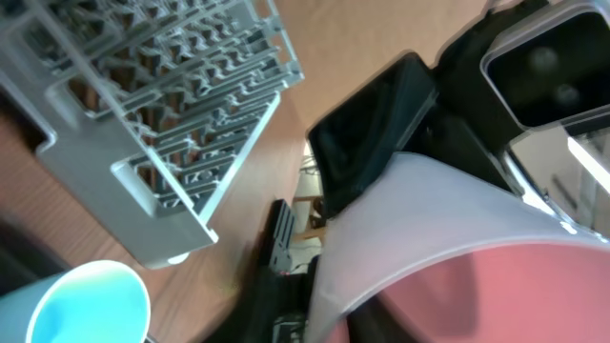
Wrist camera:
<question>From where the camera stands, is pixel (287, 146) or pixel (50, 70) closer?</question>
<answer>pixel (50, 70)</answer>
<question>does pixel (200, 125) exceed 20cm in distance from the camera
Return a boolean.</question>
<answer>true</answer>
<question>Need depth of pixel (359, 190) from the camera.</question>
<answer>approximately 9.9cm</answer>
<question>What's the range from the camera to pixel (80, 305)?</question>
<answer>approximately 23.9cm</answer>
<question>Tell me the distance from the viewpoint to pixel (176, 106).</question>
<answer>approximately 42.1cm</answer>
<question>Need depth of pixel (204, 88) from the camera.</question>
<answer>approximately 48.1cm</answer>
